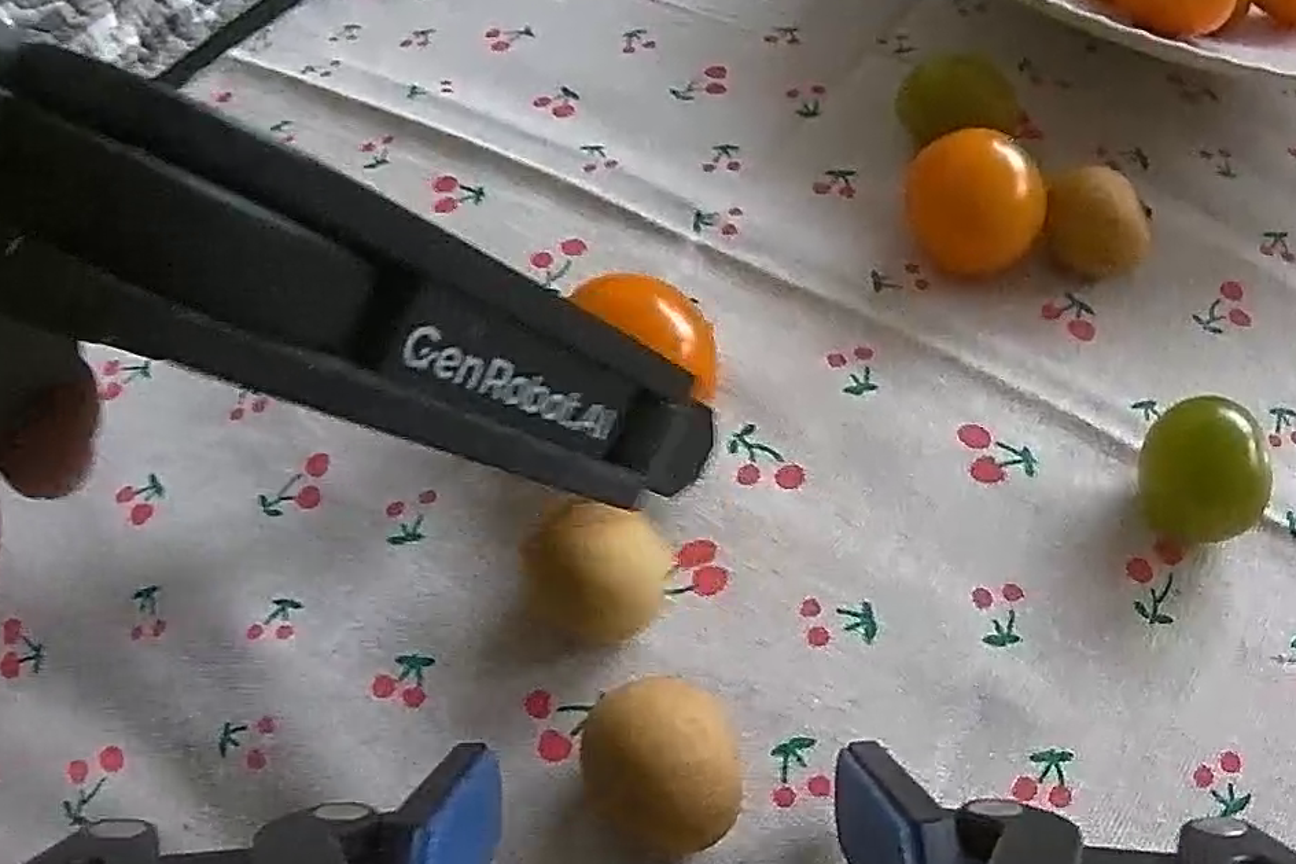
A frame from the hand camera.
how far away is the brown round fruit at x=659, y=750 from the camera in this shot
(in centimeters) Round it. 13 centimeters
How much is the width of the brown round fruit at x=659, y=750, in centimeters? Round it. 2 centimeters
